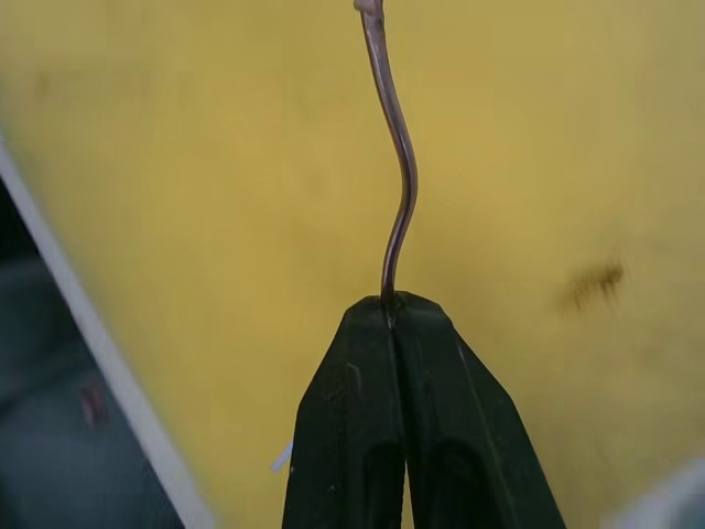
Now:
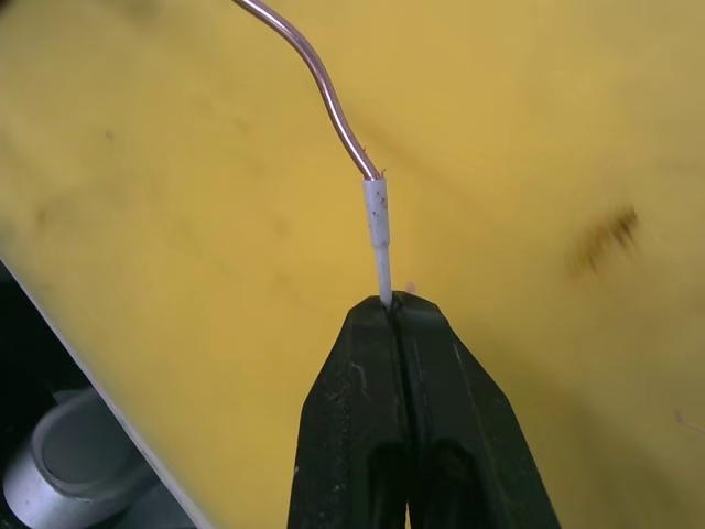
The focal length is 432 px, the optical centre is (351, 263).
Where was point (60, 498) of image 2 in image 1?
out of view
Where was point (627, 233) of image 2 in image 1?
[611, 286]
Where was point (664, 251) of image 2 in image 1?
[634, 311]
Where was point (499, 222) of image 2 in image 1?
[516, 244]
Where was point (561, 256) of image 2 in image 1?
[556, 290]
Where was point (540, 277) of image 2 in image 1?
[535, 302]
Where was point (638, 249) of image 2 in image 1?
[616, 303]
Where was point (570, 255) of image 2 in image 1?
[563, 291]
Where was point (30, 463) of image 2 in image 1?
out of view
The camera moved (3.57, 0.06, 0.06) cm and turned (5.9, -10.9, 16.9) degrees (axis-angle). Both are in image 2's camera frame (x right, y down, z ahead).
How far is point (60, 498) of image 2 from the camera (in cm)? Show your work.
Same point in image 1: out of view, so can't triangulate
Estimated depth ≈ 27.9 cm
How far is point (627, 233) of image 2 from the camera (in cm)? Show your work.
Same point in image 1: (611, 286)
Lens distortion: small
Corrected for the turn = (611, 286) rotated by (-5.9, 10.9, -16.9) degrees = (740, 235)
Shift in x = 740 − 627 = 113 px
Pixels from centre = 740 − 351 = 389 px
Depth = (focal length × move right − pixels from centre × move ahead) ÷ shift = (432 × 3.57 − 389 × 0.06) ÷ 113 = (1542.24 − 23.34) ÷ 113 = 1518.9 ÷ 113 = 13.4 cm
